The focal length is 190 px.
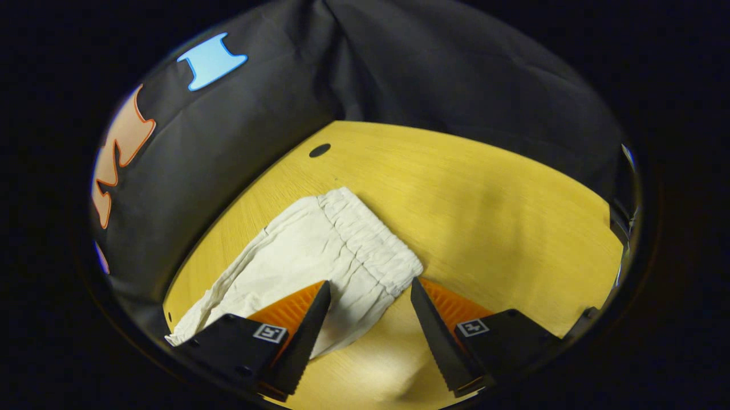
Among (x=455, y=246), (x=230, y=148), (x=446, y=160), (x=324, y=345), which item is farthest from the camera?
(x=230, y=148)

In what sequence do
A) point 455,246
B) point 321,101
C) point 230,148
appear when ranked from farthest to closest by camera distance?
point 321,101
point 230,148
point 455,246

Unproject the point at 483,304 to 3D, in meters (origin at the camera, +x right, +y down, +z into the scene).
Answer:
(0.095, 0.087, 0.106)

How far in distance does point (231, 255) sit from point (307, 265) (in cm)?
22.8

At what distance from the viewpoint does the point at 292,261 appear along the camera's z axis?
0.577ft

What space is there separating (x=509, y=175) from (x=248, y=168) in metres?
0.543

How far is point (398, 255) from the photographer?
14.8 cm

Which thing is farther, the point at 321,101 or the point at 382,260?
the point at 321,101

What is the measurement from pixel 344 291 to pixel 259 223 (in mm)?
241

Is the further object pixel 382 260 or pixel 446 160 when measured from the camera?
pixel 446 160

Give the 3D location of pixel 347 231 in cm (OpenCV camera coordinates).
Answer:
(-1.9, 2.4, 17.6)

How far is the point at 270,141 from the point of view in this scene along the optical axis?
407 millimetres

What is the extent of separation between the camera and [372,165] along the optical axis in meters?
0.281

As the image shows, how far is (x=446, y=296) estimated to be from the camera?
0.101 metres

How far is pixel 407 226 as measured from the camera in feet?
0.609

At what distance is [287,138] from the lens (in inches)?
17.55

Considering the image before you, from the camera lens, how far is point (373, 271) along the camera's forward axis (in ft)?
0.475

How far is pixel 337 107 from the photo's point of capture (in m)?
0.525

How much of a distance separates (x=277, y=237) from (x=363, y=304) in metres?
0.135

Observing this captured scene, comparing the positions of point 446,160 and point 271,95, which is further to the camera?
point 271,95

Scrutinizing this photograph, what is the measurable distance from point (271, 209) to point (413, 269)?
277 mm

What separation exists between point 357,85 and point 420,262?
2.277ft

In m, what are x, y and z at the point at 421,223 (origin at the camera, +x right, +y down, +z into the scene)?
(0.057, 0.016, 0.181)
